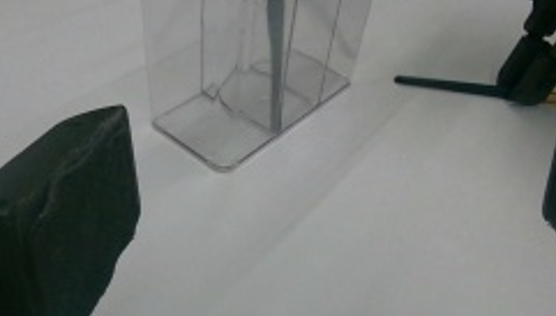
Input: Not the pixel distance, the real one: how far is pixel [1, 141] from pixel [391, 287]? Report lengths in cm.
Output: around 20.6 centimeters
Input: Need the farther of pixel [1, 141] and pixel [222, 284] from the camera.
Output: pixel [1, 141]
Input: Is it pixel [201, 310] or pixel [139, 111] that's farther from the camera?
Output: pixel [139, 111]
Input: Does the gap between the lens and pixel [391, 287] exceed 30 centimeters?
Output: no
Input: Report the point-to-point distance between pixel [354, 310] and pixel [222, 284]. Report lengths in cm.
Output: around 5.6 centimeters
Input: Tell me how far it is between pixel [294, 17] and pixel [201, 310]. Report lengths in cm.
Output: around 13.6 centimeters
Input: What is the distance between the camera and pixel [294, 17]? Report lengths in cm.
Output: around 23.3 centimeters
